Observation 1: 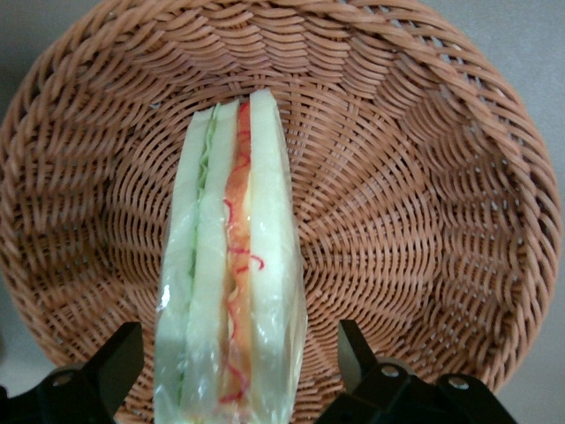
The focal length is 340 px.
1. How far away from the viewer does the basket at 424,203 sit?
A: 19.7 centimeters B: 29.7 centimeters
A
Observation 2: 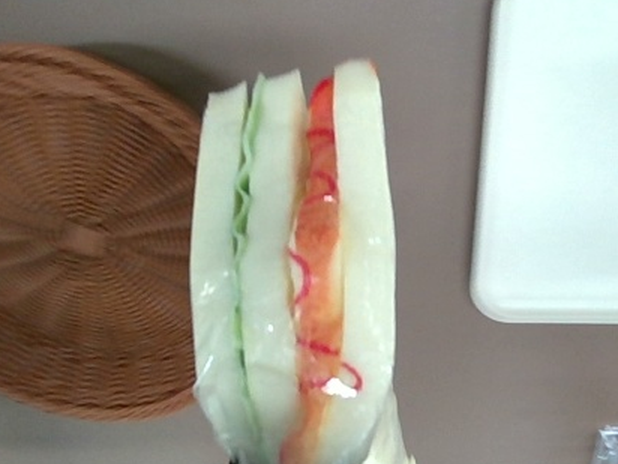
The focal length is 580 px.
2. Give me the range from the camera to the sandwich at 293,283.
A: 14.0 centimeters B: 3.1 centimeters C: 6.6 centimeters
A
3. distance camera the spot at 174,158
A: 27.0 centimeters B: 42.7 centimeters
B
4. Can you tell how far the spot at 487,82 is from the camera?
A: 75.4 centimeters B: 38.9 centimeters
B
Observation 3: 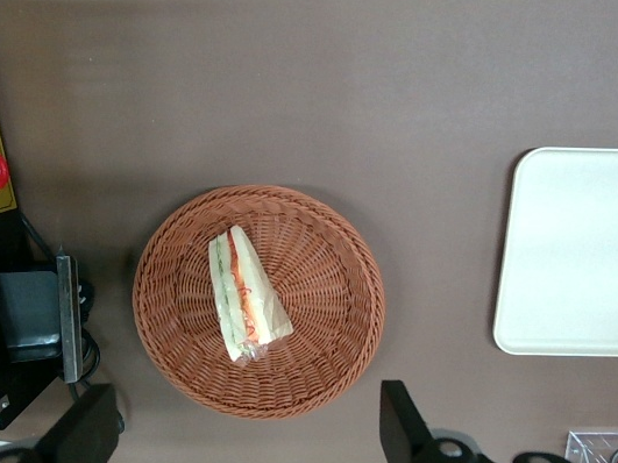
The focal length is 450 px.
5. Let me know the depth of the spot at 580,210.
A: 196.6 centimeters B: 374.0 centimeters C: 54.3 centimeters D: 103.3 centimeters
C
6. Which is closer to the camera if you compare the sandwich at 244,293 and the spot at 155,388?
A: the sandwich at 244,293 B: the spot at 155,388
A
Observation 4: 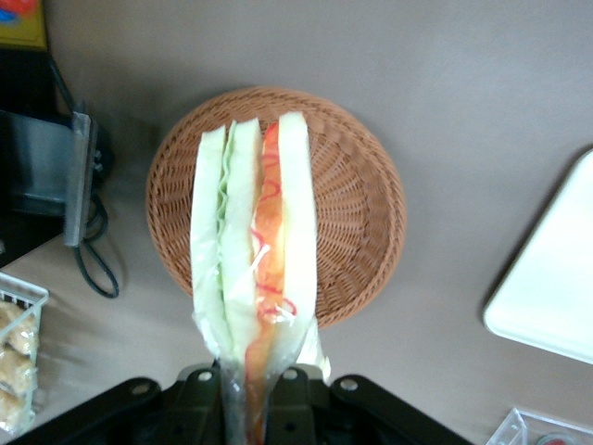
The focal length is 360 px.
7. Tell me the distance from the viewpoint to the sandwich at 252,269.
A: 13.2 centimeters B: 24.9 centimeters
A
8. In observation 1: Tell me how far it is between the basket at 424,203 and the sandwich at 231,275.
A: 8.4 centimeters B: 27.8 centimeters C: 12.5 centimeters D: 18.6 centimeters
C
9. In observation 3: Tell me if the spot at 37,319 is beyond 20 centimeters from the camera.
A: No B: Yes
B
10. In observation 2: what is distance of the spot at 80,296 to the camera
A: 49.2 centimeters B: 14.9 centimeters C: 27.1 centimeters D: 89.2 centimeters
A
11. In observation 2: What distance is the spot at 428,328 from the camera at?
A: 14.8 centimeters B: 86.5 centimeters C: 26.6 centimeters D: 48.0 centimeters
D
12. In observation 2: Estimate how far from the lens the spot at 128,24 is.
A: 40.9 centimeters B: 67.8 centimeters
A
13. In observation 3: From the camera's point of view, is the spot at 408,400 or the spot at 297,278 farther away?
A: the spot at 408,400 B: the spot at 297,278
B
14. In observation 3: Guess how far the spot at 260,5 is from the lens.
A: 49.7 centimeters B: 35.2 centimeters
A
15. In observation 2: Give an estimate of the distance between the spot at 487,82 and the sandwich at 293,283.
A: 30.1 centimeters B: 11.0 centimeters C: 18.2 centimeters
A
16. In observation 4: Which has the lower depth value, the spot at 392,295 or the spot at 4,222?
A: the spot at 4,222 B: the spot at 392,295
A
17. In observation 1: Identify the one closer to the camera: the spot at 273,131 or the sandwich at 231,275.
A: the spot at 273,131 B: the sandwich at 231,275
B
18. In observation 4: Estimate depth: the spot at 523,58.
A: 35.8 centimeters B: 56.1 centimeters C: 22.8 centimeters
A
